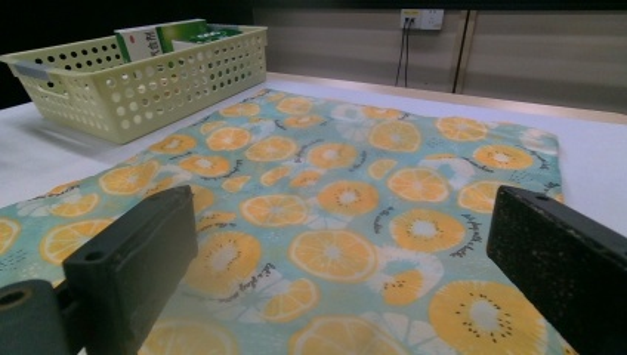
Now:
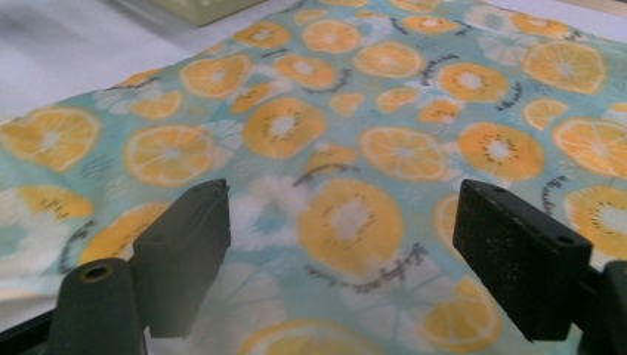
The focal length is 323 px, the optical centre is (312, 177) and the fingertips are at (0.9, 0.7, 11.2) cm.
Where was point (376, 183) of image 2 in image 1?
[247, 231]
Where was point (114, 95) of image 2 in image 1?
[36, 203]
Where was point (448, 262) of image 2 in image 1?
[291, 271]
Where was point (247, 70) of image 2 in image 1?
[156, 170]
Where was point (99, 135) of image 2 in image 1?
[18, 235]
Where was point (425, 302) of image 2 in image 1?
[266, 297]
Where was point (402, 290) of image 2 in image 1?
[252, 293]
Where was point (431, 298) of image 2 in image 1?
[271, 293]
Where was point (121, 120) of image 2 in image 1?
[41, 221]
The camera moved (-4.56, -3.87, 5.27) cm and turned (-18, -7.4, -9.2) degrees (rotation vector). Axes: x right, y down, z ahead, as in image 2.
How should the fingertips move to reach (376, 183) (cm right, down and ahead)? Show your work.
Same point in image 1: (247, 231)
Lens distortion: small
With the camera's turn undone = (247, 231) rotated by (18, 7.4, 9.2) degrees = (290, 121)
Parallax in x = 290 - 376 = -86 px
Pixels from centre = 290 - 312 = -22 px
Depth = (focal length * move right - pixels from centre * move ahead) / parallax = (323 * (-4.56) - (-22) * 5.27) / (-86) = (-1472.88 - (-115.94)) / (-86) = -1356.94 / (-86) = 15.8 cm
Right of the camera = (x - centre x) * depth / focal length = (376 - 312) * 15.8 / 323 = 3.1 cm
Down from the camera = (y - centre y) * depth / focal length = (183 - 177) * 15.8 / 323 = 0.3 cm
From the fingertips = (right, down, depth) - fingertips = (3.1, 0.3, 15.8) - (0.9, 0.7, 11.2) = (2.2, -0.4, 4.6) cm
Between the fingers? no
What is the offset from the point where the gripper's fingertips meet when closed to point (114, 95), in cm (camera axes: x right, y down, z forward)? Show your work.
Same point in image 1: (36, 203)
Lens distortion: small
With the camera's turn undone = (36, 203) rotated by (18, 7.4, 9.2) degrees = (99, 63)
Parallax in y = 63 - 95 = -32 px
Pixels from centre = 63 - 177 = -114 px
Depth = (focal length * move down - pixels from centre * move ahead) / parallax = (323 * (-3.87) - (-114) * 5.27) / (-32) = (-1250.01 - (-600.78)) / (-32) = -649.23 / (-32) = 20.3 cm
Right of the camera: about -12.6 cm
Down from the camera: about -5.2 cm
From the fingertips = (right, down, depth) - fingertips = (-12.6, -5.2, 20.3) - (0.9, 0.7, 11.2) = (-13.5, -5.9, 9.1) cm
Between the fingers? no
